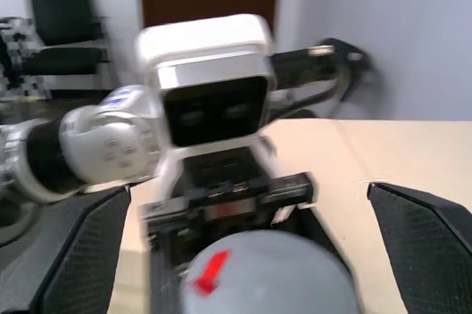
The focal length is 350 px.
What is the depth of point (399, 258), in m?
0.09
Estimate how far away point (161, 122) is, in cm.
13.9
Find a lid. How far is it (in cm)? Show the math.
Position in the image: (269, 310)
Endpoints: (179, 306), (359, 306)
Size in pixels = 359 - 179 = 180 px
Real size: about 4.4 cm
Depth = focal length * real size / size in pixels = 350 * 4.4 / 180 = 8.6 cm
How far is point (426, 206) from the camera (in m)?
0.08
